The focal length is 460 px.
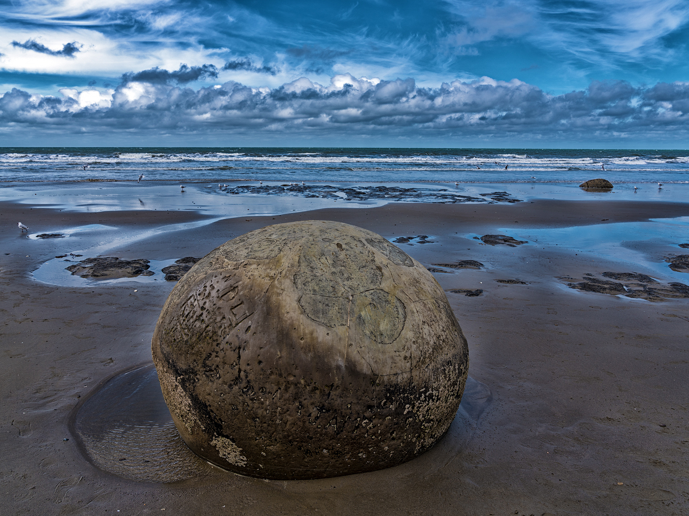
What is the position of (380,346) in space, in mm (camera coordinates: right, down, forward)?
(224, 553, 2871)

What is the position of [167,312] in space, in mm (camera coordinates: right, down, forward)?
(-1297, 401, 3371)

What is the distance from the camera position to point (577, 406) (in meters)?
4.00

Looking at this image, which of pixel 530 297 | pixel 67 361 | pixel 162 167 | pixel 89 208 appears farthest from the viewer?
pixel 162 167

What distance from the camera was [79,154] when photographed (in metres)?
60.2

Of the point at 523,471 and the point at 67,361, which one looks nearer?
the point at 523,471

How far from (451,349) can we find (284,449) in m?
1.32

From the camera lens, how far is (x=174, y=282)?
752 centimetres

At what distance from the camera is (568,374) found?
15.0 ft

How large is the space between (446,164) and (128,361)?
47363 millimetres

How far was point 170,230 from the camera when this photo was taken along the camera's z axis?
12.3 meters

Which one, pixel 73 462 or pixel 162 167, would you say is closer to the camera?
pixel 73 462

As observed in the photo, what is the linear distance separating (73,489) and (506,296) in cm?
587

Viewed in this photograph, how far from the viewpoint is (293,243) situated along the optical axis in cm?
323

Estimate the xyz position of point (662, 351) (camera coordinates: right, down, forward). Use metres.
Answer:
(3.48, 1.03, 5.03)

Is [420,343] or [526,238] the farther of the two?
[526,238]

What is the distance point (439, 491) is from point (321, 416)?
3.11ft

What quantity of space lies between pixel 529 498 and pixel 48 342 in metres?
5.13

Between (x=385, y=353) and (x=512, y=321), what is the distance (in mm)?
3668

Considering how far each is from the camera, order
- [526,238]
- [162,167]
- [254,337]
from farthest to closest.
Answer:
[162,167]
[526,238]
[254,337]

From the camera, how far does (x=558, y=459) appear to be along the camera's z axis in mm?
3306

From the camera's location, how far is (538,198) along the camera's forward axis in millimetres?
20891

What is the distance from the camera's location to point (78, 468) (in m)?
3.20
